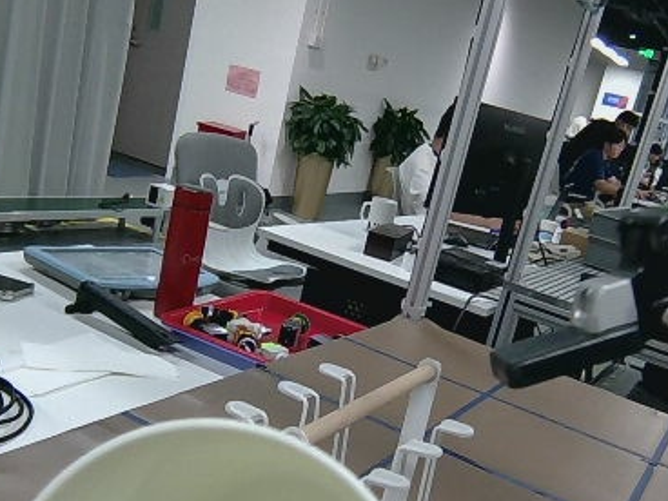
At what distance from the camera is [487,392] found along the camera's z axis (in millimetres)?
1185

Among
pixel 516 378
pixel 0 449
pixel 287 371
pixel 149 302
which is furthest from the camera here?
pixel 149 302

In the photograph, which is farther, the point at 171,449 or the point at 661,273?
the point at 661,273

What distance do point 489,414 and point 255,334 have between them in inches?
15.85

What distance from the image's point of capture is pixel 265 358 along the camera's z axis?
1256 mm

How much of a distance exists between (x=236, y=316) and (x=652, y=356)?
1.148m

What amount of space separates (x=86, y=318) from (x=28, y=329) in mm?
110

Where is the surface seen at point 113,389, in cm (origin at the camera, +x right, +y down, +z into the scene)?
(-28.7, 18.1, 109.3)

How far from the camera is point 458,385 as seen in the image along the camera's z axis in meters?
1.182

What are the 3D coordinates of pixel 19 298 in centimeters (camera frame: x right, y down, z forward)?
(-49.7, 7.7, 134.2)

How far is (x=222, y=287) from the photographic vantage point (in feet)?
5.051

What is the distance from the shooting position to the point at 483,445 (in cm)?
99.2

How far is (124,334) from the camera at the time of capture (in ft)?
4.222

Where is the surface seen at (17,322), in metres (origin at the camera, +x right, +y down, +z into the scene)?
(-0.462, 0.106, 1.240)

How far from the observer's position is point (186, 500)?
199mm

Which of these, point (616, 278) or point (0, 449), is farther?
point (0, 449)

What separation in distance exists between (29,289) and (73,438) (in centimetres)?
64.3

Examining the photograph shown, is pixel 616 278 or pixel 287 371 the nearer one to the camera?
pixel 616 278

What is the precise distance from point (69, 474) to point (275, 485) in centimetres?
5.0

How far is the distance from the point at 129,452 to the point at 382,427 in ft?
2.642

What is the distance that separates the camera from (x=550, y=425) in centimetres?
111.1

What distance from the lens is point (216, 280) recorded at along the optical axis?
5.060 ft

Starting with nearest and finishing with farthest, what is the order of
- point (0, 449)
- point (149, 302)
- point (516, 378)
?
point (516, 378) → point (0, 449) → point (149, 302)
